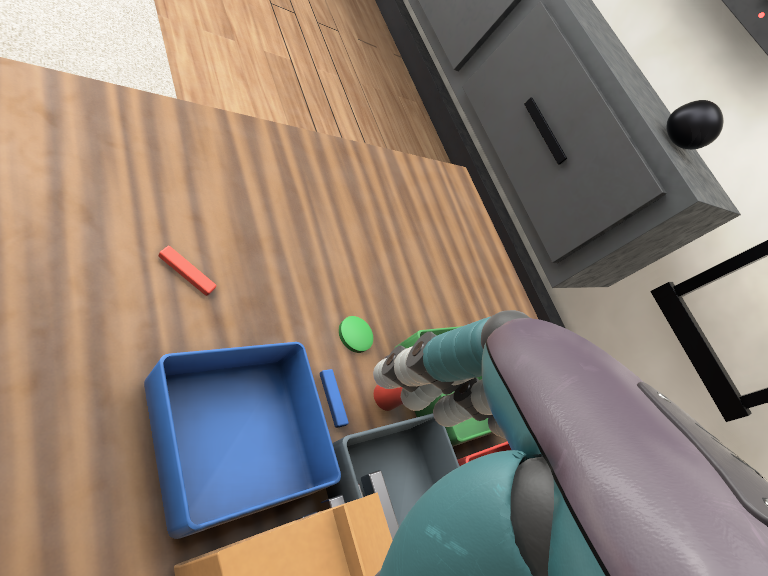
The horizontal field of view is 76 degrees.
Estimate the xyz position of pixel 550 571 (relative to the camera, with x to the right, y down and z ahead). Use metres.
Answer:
(0.027, 0.047, 0.081)

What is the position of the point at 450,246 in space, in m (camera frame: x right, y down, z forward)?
(0.105, -0.066, 0.781)

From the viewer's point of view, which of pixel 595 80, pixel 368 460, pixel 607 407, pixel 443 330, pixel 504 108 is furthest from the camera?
pixel 504 108

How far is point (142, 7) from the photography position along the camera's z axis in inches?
69.08

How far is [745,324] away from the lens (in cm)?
171.7

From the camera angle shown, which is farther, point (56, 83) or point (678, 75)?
point (678, 75)

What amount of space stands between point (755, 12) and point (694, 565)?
2051mm

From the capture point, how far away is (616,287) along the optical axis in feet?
6.716

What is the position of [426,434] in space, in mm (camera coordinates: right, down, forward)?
(46, 158, 534)

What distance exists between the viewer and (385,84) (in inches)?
102.10

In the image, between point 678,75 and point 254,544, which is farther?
point 678,75

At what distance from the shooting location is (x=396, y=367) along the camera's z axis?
19.7cm

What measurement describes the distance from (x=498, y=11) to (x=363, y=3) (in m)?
1.595

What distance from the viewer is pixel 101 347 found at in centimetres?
40.6

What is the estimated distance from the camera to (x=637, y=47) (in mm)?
1976

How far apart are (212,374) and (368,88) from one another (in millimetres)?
2290

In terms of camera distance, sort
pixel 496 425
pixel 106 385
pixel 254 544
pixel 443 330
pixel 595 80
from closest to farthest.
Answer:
pixel 496 425 → pixel 254 544 → pixel 106 385 → pixel 443 330 → pixel 595 80

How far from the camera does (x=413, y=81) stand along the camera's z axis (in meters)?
2.798

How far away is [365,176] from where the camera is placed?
738 millimetres

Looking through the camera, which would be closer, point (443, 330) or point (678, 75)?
point (443, 330)

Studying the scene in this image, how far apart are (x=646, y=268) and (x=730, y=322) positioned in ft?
1.127

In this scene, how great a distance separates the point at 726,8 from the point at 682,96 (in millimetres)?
304

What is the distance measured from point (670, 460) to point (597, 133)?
4.860 ft
